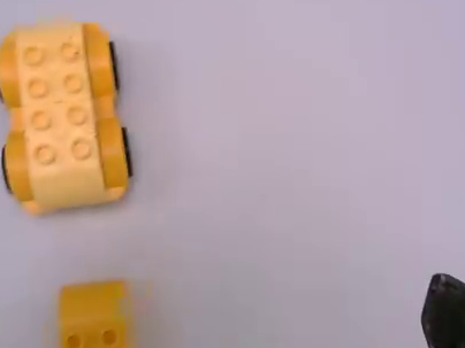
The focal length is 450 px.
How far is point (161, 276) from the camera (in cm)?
23.6
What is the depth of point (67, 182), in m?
0.204
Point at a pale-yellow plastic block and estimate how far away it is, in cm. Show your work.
Position in the image: (94, 326)
Opposite edges: (59, 347), (131, 343)
Size in the image = √((131 − 59)² + (347 − 343)²) = 72 px
Real size ≈ 3.2 cm
Depth = focal length × real size ÷ size in the image = 450 × 3.2 ÷ 72 = 20.0 cm
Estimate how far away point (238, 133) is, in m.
0.256
